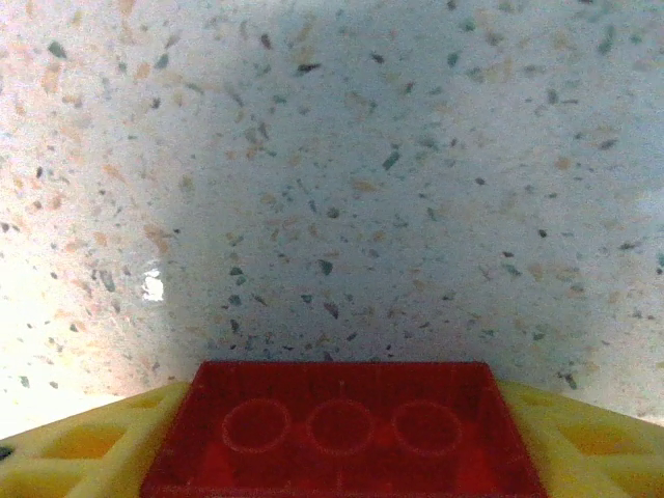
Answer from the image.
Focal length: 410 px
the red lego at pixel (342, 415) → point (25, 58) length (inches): 3.2
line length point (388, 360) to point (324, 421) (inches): 0.8
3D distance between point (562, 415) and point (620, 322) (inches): 0.9
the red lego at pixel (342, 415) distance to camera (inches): 2.9
